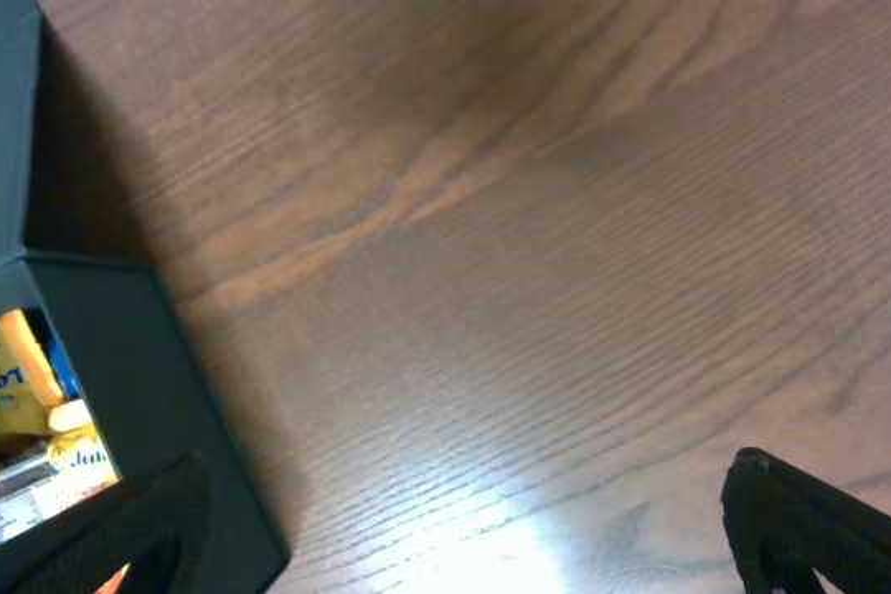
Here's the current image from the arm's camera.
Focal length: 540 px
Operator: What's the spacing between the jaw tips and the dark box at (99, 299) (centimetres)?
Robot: The dark box at (99, 299) is 23.1 cm away.
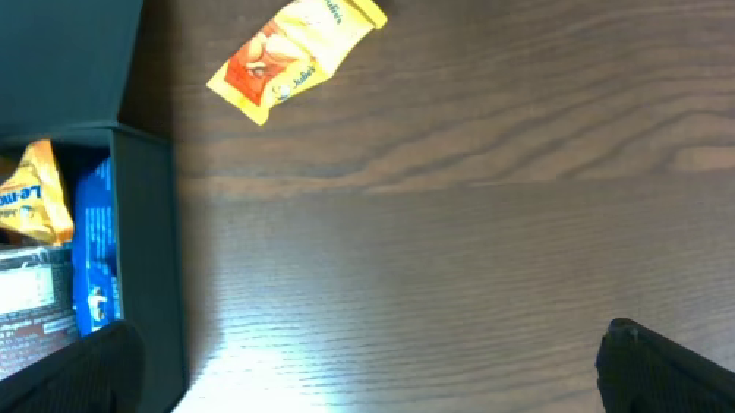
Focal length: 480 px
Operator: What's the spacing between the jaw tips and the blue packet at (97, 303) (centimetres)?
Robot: The blue packet at (97, 303) is 26.0 cm away.
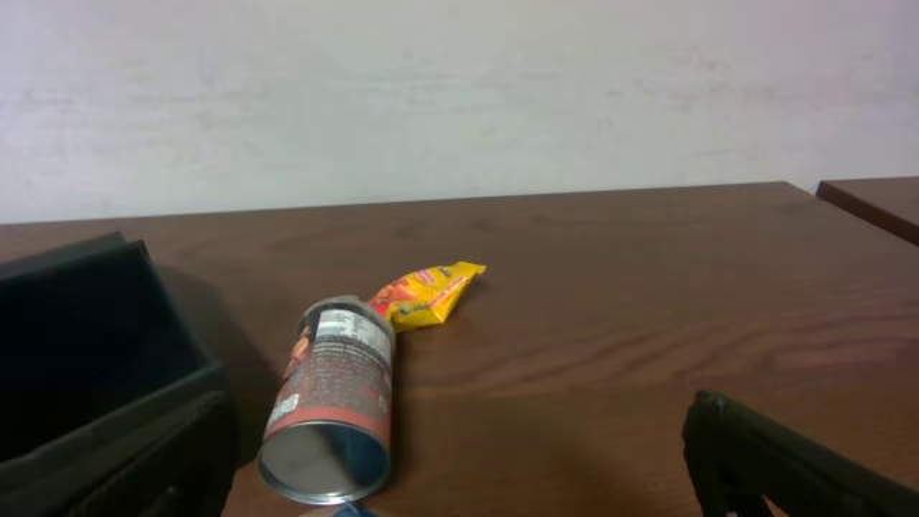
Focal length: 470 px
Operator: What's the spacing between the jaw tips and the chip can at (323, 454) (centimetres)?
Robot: The chip can at (323, 454) is 16.5 cm away.
